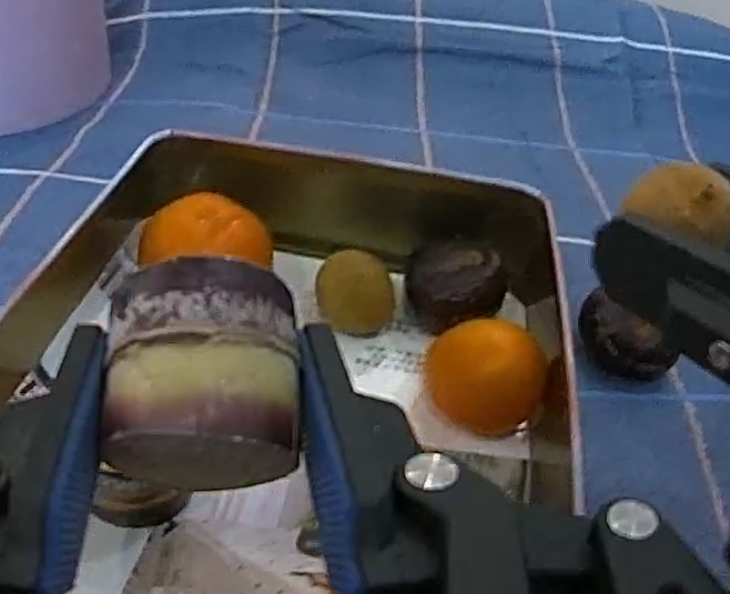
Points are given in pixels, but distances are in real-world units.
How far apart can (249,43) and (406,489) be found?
0.368 m

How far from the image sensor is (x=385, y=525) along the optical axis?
81 mm

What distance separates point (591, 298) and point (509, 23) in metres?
0.235

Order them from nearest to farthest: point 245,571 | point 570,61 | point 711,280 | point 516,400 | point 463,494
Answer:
point 463,494
point 711,280
point 245,571
point 516,400
point 570,61

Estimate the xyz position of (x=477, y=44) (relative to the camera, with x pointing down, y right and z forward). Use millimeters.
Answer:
(-151, 75, 397)

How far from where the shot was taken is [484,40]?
39.8 centimetres

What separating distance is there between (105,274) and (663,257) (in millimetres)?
182

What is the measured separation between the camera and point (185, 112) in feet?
1.146

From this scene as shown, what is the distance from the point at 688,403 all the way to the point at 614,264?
0.442ft

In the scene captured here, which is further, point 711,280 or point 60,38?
point 60,38

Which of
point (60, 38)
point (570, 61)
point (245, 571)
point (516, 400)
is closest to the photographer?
point (245, 571)

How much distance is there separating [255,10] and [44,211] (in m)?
0.209

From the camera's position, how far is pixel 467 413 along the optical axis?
7.86 inches

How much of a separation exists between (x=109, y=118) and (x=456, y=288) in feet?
0.730

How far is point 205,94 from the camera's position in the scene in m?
0.369

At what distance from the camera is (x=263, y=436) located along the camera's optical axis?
0.098 m

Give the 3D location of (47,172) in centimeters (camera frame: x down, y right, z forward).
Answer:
(-5.6, -14.9, 29.0)

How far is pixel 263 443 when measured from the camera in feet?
0.322

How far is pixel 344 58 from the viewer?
0.394 meters

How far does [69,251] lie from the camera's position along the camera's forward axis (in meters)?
0.188

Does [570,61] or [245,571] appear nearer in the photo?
[245,571]

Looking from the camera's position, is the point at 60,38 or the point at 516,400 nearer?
the point at 516,400

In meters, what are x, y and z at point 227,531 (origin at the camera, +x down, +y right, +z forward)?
(0.064, -0.034, 0.173)
